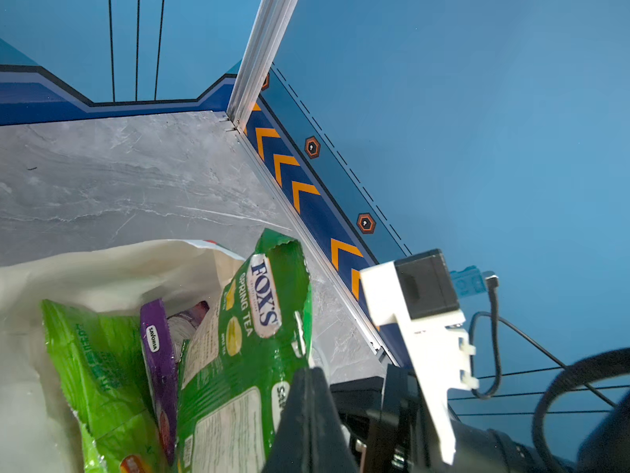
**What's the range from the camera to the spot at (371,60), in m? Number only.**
0.448

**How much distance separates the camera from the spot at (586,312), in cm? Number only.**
38.5

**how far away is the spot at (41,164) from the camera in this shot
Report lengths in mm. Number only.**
384

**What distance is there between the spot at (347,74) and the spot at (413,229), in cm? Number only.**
29.4

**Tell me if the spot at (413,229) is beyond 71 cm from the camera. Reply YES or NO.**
NO

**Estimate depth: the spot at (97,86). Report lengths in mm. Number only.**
440

